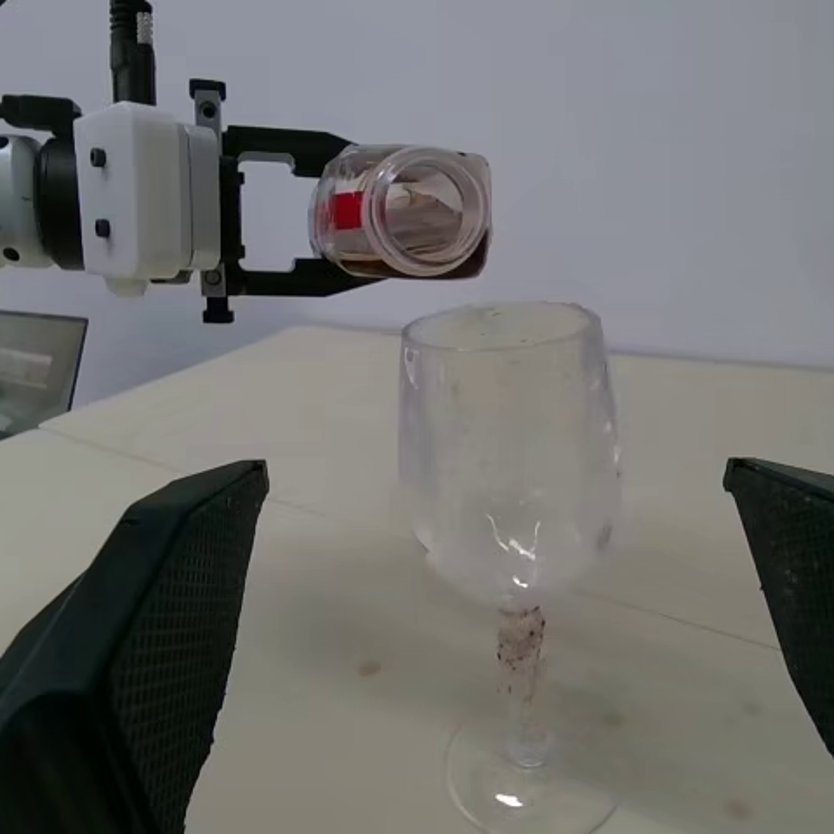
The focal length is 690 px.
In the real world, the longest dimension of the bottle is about 0.062 m.
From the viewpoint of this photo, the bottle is 0.222 m away.
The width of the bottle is 0.041 m.
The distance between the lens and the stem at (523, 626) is 0.236 m.
